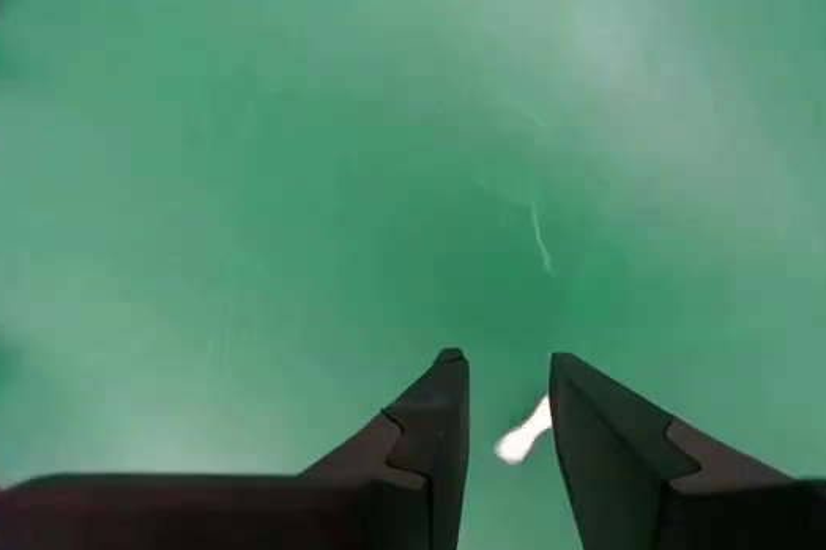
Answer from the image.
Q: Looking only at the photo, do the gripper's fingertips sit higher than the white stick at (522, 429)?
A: yes
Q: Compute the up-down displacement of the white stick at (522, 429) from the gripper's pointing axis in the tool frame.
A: down by 4.5 cm
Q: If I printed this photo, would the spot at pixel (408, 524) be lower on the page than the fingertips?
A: yes
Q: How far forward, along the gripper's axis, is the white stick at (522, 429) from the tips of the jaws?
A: 4.1 cm
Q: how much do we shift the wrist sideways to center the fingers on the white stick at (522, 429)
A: right by 0.9 cm
